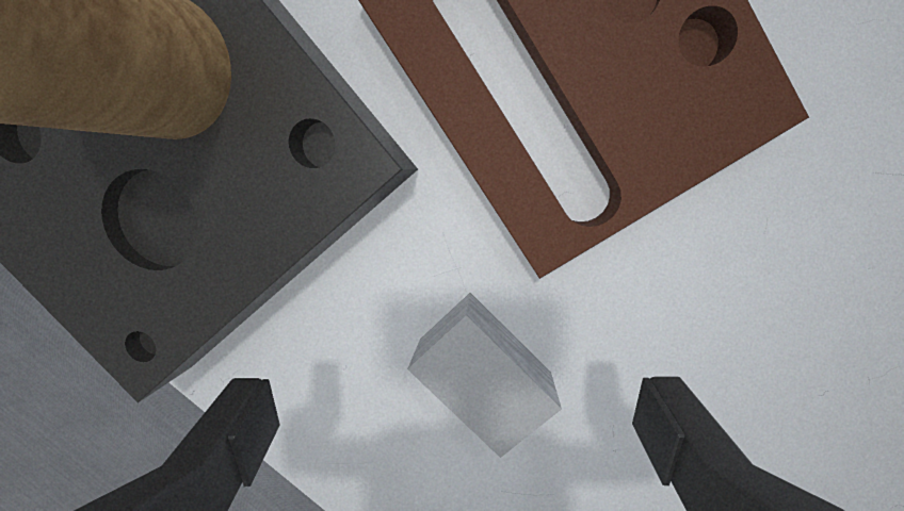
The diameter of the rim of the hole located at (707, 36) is 1.7 cm.
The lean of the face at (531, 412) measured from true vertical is 90°.
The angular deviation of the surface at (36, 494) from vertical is 0°.
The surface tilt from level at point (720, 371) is 0°.
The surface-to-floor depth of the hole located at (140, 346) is 0.6 cm.
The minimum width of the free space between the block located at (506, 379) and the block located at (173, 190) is 5.0 cm.
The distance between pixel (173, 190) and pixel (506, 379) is 13.3 cm.
